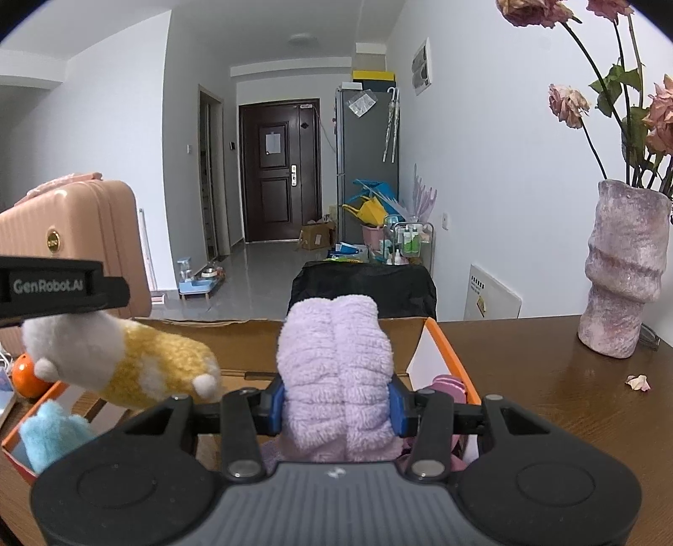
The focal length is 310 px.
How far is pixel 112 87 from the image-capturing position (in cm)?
171.0

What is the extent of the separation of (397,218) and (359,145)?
3.156ft

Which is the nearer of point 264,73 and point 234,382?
point 234,382

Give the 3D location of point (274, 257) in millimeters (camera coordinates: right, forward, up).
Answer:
(-792, 3810, 579)

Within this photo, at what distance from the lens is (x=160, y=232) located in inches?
91.28

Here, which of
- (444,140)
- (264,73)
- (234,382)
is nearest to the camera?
(234,382)

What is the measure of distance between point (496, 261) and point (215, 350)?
1095mm

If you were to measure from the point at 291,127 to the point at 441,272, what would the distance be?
11.448 ft

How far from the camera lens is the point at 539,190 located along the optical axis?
774 millimetres

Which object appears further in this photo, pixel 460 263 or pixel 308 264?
pixel 460 263

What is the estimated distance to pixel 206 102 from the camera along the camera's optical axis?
2884 millimetres

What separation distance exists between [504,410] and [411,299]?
100.1 centimetres

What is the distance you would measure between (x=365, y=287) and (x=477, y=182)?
2.309ft

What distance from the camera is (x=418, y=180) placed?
2061 millimetres

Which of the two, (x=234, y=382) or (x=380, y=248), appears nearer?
(x=234, y=382)

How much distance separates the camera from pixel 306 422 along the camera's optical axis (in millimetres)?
106

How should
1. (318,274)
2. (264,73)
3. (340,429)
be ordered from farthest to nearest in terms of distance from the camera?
(264,73), (318,274), (340,429)

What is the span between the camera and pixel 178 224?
252.7cm

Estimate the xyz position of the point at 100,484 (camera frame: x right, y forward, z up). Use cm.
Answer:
(-4.6, 3.9, -3.5)

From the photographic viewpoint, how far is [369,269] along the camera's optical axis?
1.094 m

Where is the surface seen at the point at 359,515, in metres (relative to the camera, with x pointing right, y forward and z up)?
(0.004, 0.044, -0.035)

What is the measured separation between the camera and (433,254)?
185.4 centimetres

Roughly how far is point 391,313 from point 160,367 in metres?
0.967
